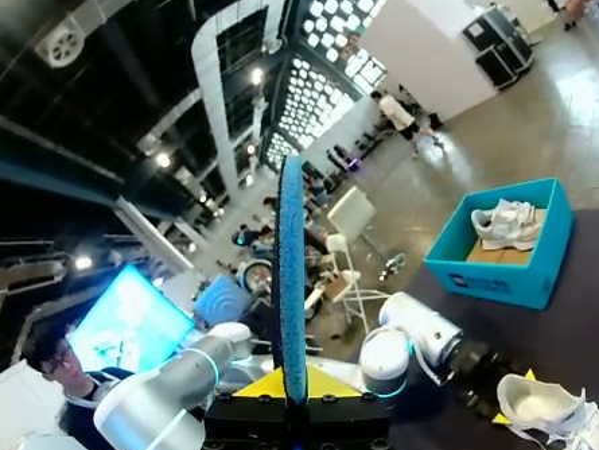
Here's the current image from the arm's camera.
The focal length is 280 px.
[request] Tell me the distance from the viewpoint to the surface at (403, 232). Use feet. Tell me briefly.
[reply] It's 11.1 feet away.
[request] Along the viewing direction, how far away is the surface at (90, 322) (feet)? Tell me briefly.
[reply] It's roughly 4.8 feet from the lens.
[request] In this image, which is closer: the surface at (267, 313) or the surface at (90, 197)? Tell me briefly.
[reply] The surface at (267, 313) is closest.
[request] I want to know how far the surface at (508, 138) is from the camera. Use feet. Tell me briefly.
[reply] Looks like 9.0 feet.
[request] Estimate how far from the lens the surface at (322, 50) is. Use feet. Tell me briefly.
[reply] Close to 21.9 feet.
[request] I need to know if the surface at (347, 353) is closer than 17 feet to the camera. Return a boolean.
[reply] true
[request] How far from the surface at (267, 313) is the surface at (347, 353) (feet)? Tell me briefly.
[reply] Straight line: 2.8 feet.
